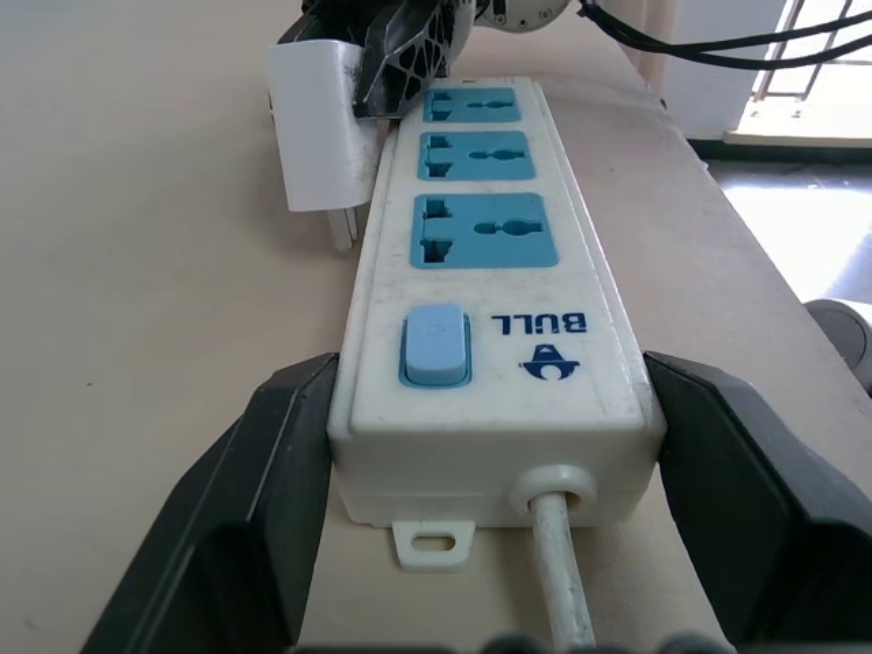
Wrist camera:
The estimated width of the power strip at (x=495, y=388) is 59mm.
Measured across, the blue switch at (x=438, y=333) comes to 12mm.
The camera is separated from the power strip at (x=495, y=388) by 94mm.
